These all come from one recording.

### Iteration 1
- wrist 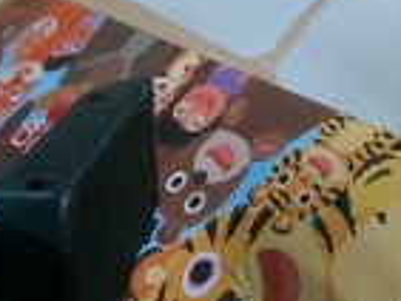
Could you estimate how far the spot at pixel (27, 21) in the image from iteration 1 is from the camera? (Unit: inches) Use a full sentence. Along the camera's viewing axis, the spot at pixel (27, 21) in the image from iteration 1 is 11.1 in out.

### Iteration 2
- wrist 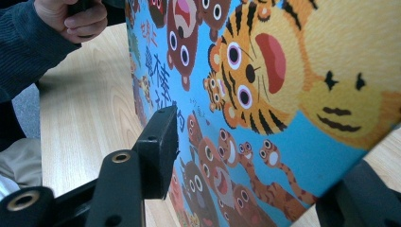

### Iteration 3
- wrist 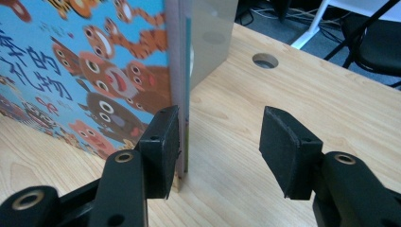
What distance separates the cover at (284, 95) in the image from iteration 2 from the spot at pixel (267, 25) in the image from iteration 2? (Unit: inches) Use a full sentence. The cover at (284, 95) in the image from iteration 2 and the spot at pixel (267, 25) in the image from iteration 2 sit about 0.7 in from each other.
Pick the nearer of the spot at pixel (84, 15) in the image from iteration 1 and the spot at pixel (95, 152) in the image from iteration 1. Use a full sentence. For the spot at pixel (84, 15) in the image from iteration 1 versus the spot at pixel (95, 152) in the image from iteration 1, closer to the camera is the spot at pixel (95, 152) in the image from iteration 1.
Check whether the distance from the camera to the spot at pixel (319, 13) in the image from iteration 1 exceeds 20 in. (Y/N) N
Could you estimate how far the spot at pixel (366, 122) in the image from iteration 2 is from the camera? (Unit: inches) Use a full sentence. The camera sees the spot at pixel (366, 122) in the image from iteration 2 at a depth of 1.5 in.
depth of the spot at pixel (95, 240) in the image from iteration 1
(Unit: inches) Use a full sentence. The camera sees the spot at pixel (95, 240) in the image from iteration 1 at a depth of 3.1 in.
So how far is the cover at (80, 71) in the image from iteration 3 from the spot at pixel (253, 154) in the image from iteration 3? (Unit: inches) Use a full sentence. The spot at pixel (253, 154) in the image from iteration 3 lies at a distance from the cover at (80, 71) in the image from iteration 3 of about 8.2 in.
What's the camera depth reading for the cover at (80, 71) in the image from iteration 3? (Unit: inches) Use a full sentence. The cover at (80, 71) in the image from iteration 3 has a depth from the camera of 5.3 in.
